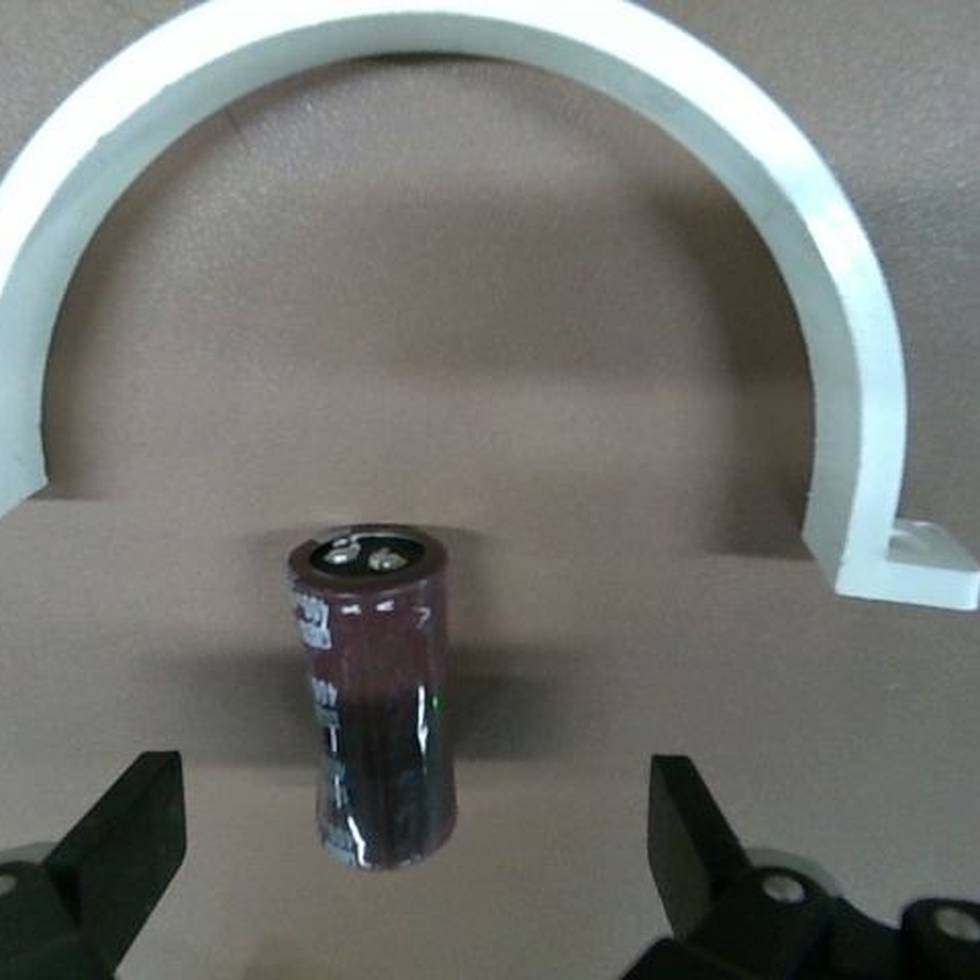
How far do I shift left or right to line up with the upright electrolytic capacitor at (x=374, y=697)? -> 0.006 metres to the left
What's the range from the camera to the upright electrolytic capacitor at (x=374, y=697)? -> 0.140 metres
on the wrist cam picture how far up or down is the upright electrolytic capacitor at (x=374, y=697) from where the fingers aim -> 0.029 metres up
